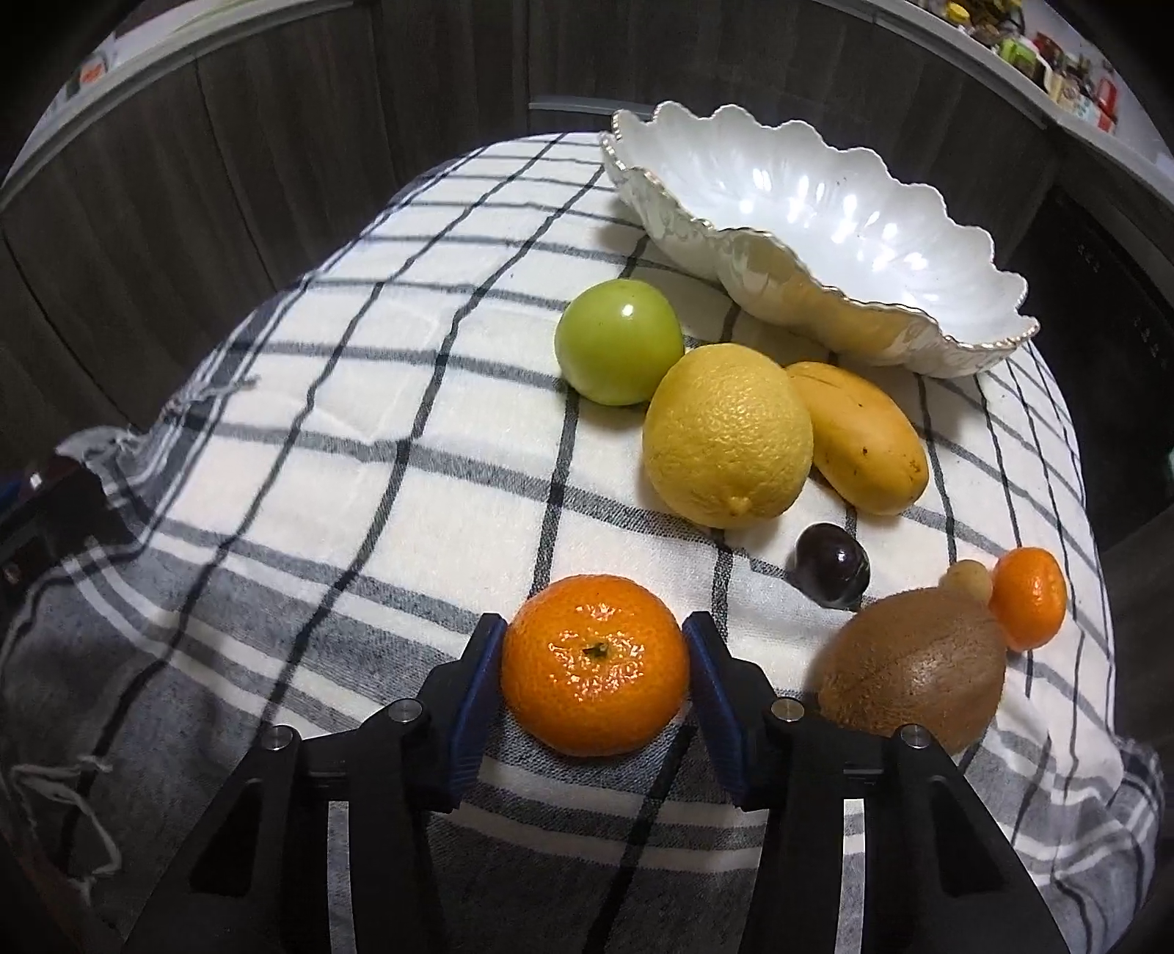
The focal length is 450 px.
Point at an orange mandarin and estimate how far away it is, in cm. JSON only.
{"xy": [596, 665], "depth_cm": 9.4}
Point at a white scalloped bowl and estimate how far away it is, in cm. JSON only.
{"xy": [822, 221], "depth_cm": 27.0}
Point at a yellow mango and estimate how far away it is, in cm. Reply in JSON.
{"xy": [863, 435], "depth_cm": 14.2}
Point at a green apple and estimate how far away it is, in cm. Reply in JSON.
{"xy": [618, 342], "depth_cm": 14.4}
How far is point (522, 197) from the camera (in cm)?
26.2
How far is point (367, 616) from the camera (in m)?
0.130
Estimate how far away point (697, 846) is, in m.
0.104
